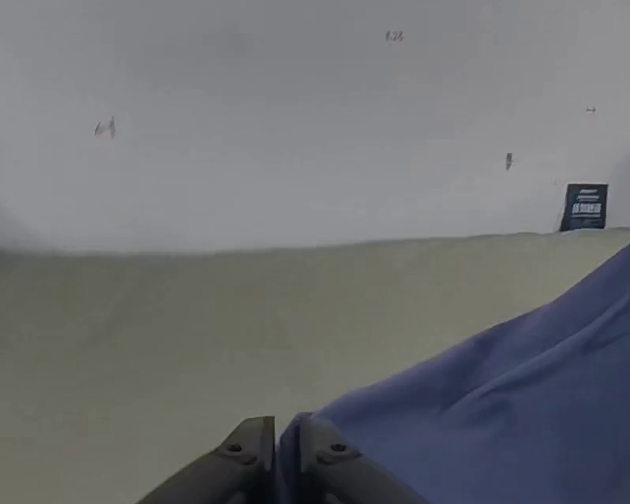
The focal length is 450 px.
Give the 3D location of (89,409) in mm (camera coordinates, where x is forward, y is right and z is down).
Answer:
(478, -271, 195)

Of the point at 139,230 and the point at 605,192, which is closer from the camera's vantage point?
the point at 139,230

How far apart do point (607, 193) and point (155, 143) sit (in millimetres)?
1275

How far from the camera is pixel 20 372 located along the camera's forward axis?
517 millimetres

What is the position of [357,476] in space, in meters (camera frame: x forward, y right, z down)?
(0.084, 0.009, 0.046)

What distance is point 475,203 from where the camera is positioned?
1109 mm

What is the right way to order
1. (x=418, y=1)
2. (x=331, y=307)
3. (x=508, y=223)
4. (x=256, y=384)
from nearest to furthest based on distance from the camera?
(x=256, y=384) → (x=331, y=307) → (x=418, y=1) → (x=508, y=223)

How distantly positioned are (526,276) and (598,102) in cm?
63.2

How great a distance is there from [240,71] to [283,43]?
4.29 inches

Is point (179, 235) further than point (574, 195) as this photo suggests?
No

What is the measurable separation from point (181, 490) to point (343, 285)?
73.6 cm

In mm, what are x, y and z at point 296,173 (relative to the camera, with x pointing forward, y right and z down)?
(995, -41, -176)

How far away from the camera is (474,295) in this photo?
0.788 m

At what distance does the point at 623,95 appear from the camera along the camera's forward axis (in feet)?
3.501

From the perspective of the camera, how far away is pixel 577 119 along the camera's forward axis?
3.513ft

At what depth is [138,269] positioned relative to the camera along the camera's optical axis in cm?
83.2

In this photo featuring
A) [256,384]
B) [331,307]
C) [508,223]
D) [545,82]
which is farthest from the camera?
[508,223]

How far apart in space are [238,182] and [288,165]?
120mm

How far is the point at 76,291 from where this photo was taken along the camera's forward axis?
2.409ft

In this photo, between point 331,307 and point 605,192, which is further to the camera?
point 605,192

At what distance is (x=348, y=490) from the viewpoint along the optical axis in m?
0.079

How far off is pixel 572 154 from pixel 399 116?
21.50 inches

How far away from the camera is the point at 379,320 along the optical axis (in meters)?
0.704
